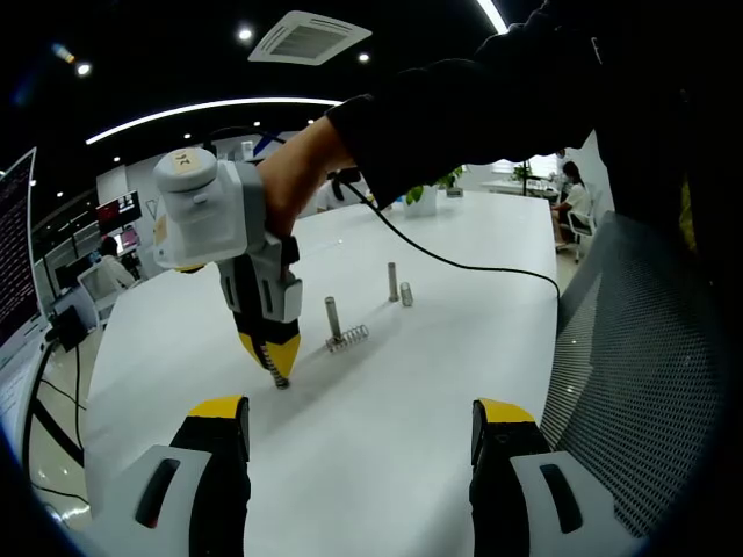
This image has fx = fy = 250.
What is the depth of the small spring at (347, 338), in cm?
32.0
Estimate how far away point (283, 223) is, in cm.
16.2
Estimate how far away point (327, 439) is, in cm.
17.5
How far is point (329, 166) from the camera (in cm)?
17.7
